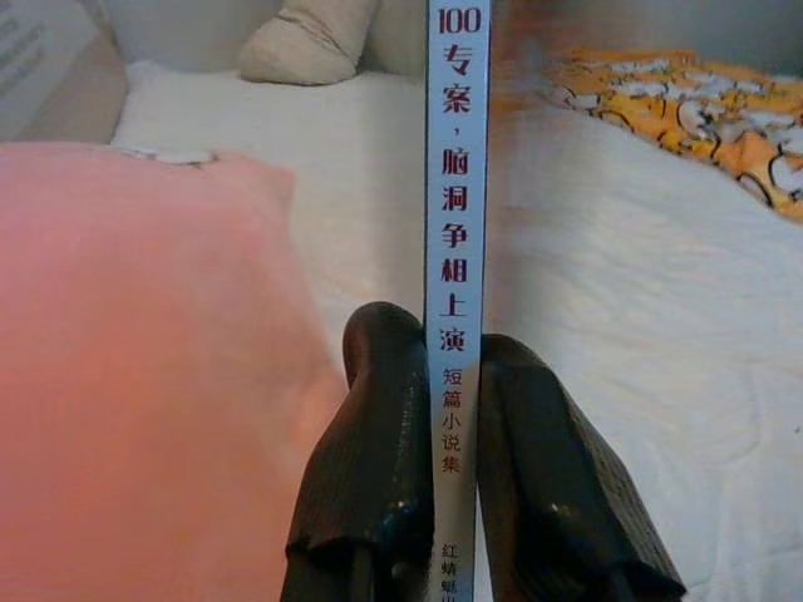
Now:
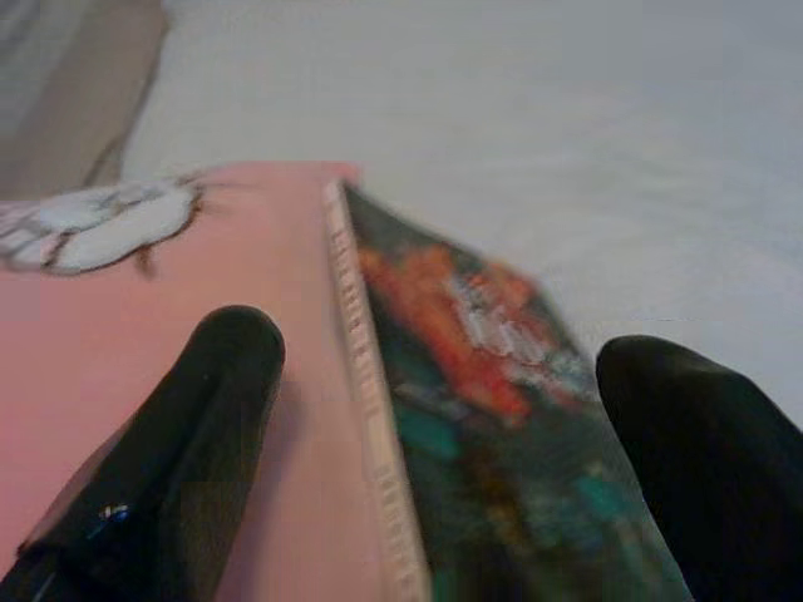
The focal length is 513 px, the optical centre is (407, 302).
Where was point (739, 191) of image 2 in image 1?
[531, 233]
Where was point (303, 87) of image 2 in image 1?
[248, 142]
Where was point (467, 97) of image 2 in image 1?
[370, 164]
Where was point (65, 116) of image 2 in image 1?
[55, 127]
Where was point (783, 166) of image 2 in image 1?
[558, 224]
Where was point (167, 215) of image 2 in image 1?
[195, 151]
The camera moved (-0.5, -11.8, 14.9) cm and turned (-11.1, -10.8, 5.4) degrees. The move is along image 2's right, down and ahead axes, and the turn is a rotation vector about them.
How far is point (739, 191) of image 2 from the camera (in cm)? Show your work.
Match in image 1: (531, 233)
Lens distortion: small
Corrected for the turn = (531, 233) rotated by (11.1, 10.8, -5.4) degrees = (636, 101)
Parallax in x = 636 − 739 = -103 px
Pixels from centre = 636 − 407 = 229 px
Depth = (focal length × move right − pixels from centre × move ahead) ÷ parallax = (513 × (-0.5) − 229 × 14.9) ÷ (-103) = (-256.5 − 3412.1) ÷ (-103) = -3668.6 ÷ (-103) = 35.6 cm
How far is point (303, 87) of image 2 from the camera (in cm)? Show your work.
Match in image 1: (248, 142)
Lens distortion: small
Corrected for the turn = (248, 142) rotated by (11.1, 10.8, -5.4) degrees = (322, 47)
Parallax in y = 47 − 87 = -40 px
Pixels from centre = 47 − 302 = -255 px
Depth = (focal length × move down − pixels from centre × move ahead) ÷ parallax = (513 × (-11.8) − (-255) × 14.9) ÷ (-40) = (-6053.4 − (-3799.5)) ÷ (-40) = -2253.9 ÷ (-40) = 56.3 cm
